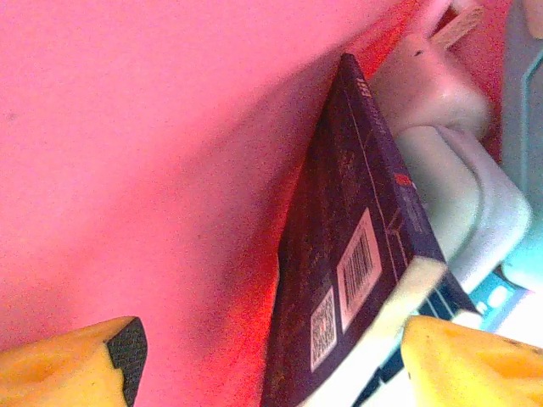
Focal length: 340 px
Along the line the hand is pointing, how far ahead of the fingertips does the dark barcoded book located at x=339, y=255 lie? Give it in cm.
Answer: 3.6 cm
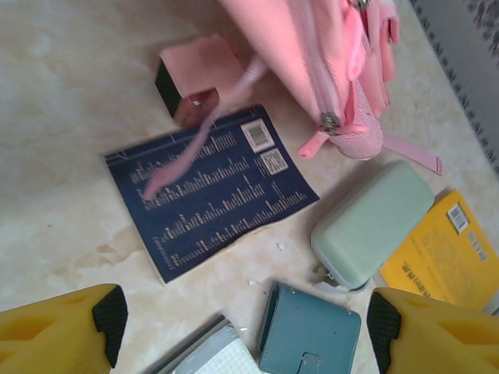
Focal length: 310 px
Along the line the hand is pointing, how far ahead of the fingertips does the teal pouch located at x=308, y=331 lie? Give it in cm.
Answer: 14.1 cm
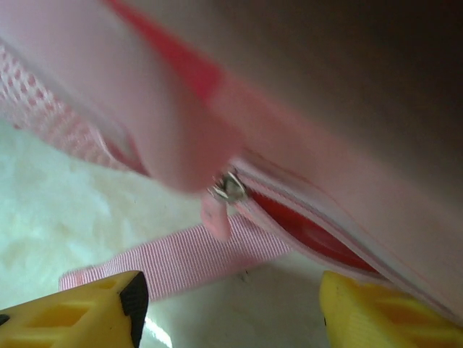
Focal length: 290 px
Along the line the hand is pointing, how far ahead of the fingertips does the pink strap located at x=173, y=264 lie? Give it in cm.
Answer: 3.2 cm
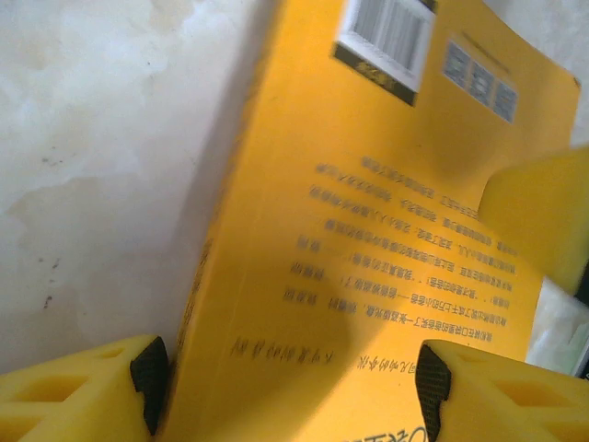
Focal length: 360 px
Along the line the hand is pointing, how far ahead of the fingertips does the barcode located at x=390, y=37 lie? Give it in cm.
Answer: 5.6 cm
